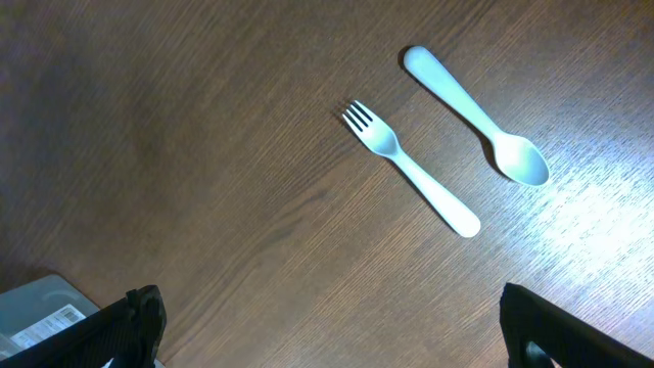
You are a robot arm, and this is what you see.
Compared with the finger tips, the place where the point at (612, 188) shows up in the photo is higher.
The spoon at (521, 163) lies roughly 260 mm from the fingertips.
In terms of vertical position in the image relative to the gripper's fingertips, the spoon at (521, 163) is further up.
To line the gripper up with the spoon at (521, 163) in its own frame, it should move 169 mm to the right and 31 mm down.
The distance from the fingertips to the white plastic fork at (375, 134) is 217 mm.
